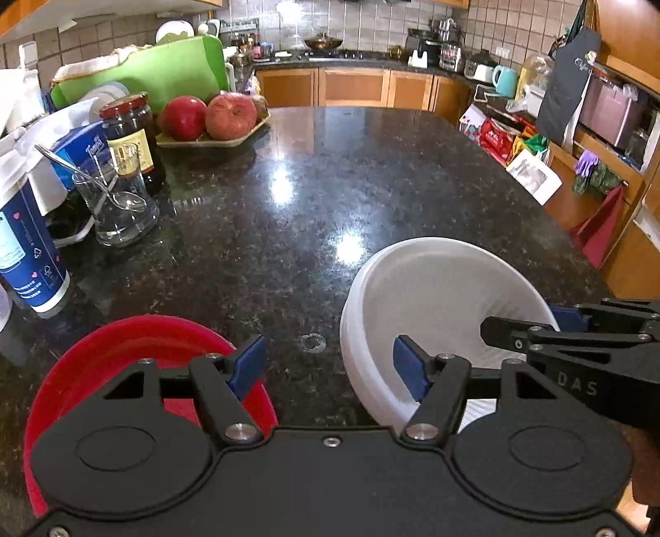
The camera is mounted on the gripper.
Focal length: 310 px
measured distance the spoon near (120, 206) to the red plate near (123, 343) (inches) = 6.5
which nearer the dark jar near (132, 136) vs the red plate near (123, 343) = red plate
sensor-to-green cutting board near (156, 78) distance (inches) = 17.7
